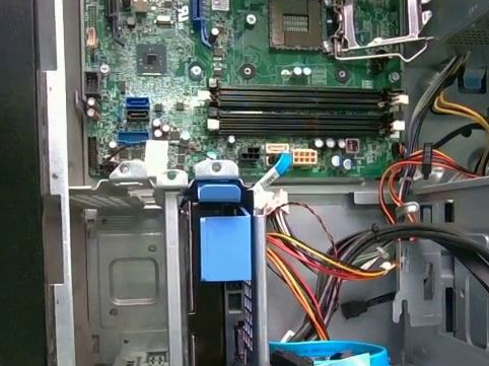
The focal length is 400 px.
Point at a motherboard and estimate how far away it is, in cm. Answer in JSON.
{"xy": [198, 74], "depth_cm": 29.6}
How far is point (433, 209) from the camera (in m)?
0.293
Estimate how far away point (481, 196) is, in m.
0.241
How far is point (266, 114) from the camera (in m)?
0.298
